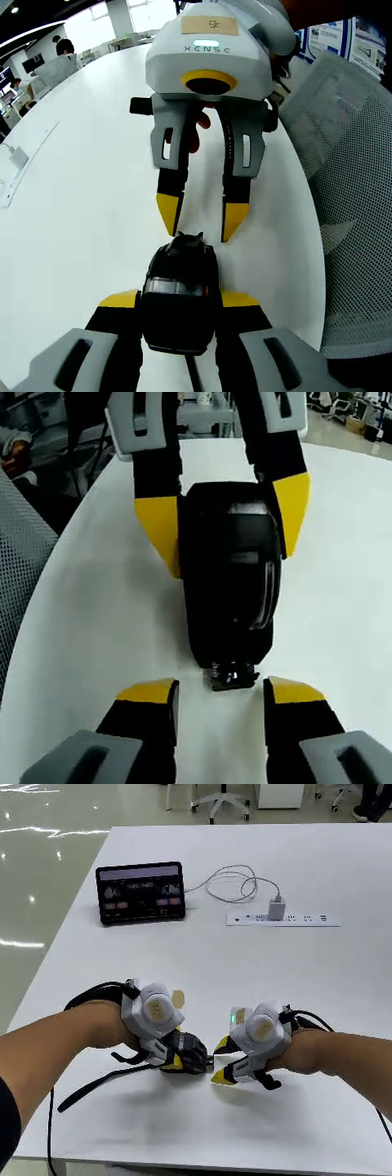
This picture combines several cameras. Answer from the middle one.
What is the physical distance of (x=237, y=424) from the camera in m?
0.745

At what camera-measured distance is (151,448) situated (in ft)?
0.311

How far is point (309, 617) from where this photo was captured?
15.5 cm

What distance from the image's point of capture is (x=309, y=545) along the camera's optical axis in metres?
0.199

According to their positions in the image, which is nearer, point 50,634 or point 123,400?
point 123,400

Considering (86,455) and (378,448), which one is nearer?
(86,455)

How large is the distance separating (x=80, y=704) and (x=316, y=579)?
19.1 cm

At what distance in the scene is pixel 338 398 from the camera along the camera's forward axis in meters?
2.884

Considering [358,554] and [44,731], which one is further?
[358,554]

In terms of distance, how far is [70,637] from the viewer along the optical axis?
0.153m

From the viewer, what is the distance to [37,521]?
0.689 ft

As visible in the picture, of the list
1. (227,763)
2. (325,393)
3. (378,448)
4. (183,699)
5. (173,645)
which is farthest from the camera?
(325,393)

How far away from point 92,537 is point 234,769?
0.729 ft

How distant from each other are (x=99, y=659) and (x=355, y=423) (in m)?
4.914

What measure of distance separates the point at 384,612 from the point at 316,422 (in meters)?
4.508

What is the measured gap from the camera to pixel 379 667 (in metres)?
0.125

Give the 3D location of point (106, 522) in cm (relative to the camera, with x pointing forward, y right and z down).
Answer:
(23.2, -9.4, -6.6)

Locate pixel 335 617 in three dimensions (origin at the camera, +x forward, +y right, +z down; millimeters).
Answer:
(153, 100, 23)

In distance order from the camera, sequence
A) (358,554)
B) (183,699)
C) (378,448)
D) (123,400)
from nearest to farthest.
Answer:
(123,400)
(183,699)
(358,554)
(378,448)

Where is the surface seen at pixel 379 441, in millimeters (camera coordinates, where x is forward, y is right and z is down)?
(2829, 3333, -2608)

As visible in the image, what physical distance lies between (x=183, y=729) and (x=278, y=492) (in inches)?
5.23

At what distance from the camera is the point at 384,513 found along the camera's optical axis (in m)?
0.233

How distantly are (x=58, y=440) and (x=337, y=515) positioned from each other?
1.089 m
